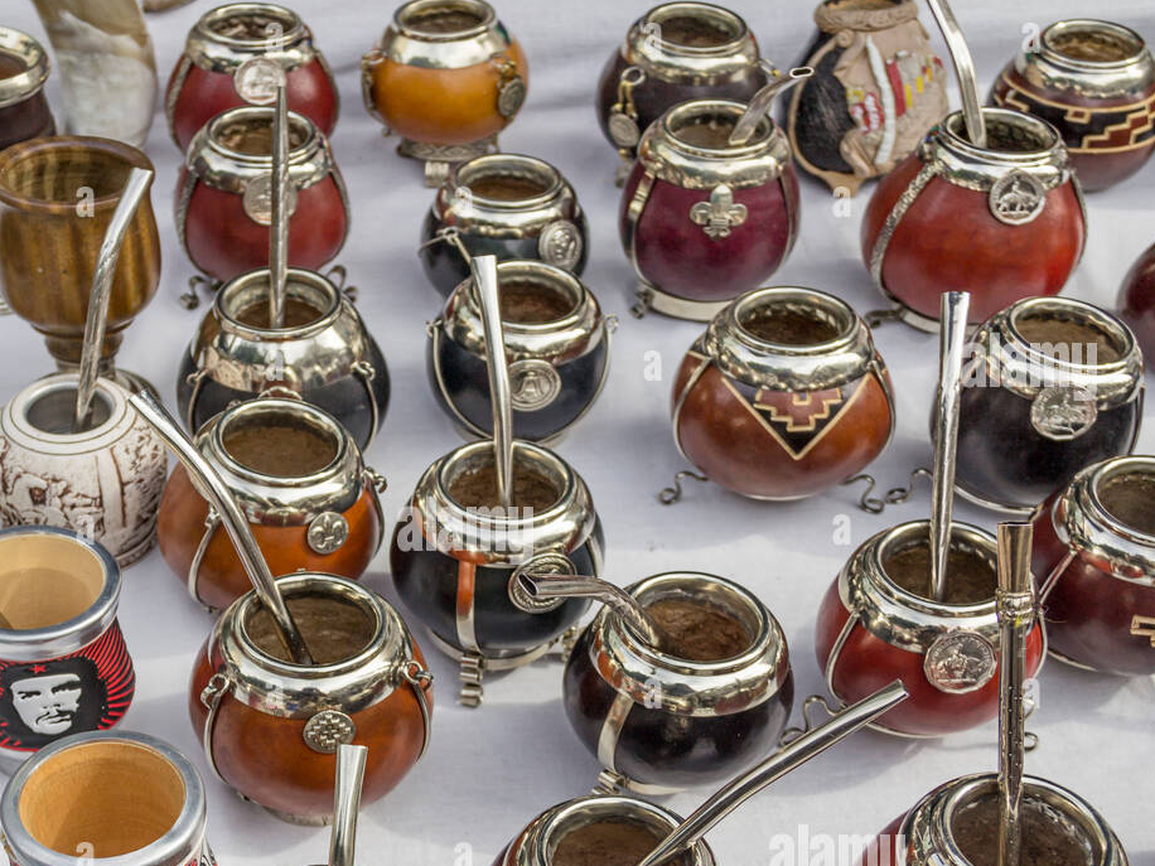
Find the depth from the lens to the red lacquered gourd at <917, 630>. Roughly 85.3 centimeters from the viewpoint.
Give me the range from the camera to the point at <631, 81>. 115.8 centimeters or so.
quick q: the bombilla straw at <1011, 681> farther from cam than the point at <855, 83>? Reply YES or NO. NO
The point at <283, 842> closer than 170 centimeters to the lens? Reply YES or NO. YES
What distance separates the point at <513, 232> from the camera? Its depth is about 105.1 centimeters.
